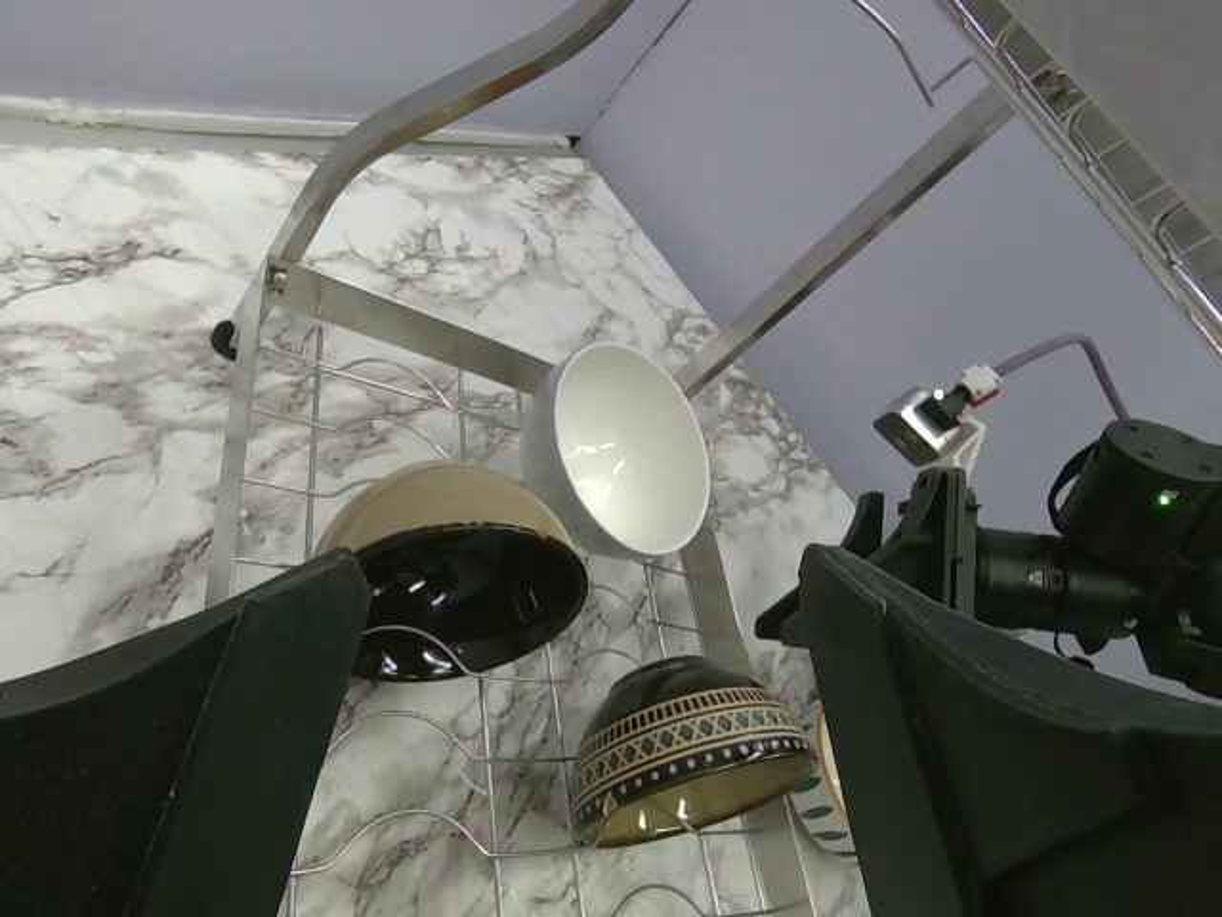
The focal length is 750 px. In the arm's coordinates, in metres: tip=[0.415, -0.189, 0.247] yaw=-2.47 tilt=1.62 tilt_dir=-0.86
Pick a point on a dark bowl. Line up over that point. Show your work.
Dark bowl: at (690, 746)
Where the gripper would land: (220, 852)
Gap right in the picture ≈ 0.133 m
Gap up in the picture ≈ 0.036 m
Picture right, in the arm's axes = (cos(yaw), sin(yaw)) = (cos(-2.47), sin(-2.47)) = (-0.783, -0.622)
Picture up, in the arm's axes = (-sin(yaw), cos(yaw)) = (0.622, -0.783)
Move = gap right × picture right + gap up × picture up = 0.133 × (-0.783, -0.622) + 0.036 × (0.622, -0.783) = (-0.082, -0.111) m
New position = tip + move = (0.415, -0.189) + (-0.082, -0.111) = (0.333, -0.300) m
Length of the move = √((-0.082)² + (-0.111)²) = 0.138 m
Already lined up (within 0.02 m)? 0.138 ≥ 0.02, so no
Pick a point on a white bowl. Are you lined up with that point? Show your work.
White bowl: at (613, 444)
Where the gripper would land: (220, 852)
Gap right in the picture ≈ 0.115 m
Gap up in the picture ≈ 0.215 m
Picture right, in the arm's axes = (cos(yaw), sin(yaw)) = (cos(-2.47), sin(-2.47)) = (-0.783, -0.622)
Picture up, in the arm's axes = (-sin(yaw), cos(yaw)) = (0.622, -0.783)
Move = gap right × picture right + gap up × picture up = 0.115 × (-0.783, -0.622) + 0.215 × (0.622, -0.783) = (0.044, -0.240) m
New position = tip + move = (0.415, -0.189) + (0.044, -0.240) = (0.459, -0.429) m
Length of the move = √(0.044² + (-0.240)²) = 0.244 m
Lined up (within 0.02 m)? 0.244 ≥ 0.02, so no
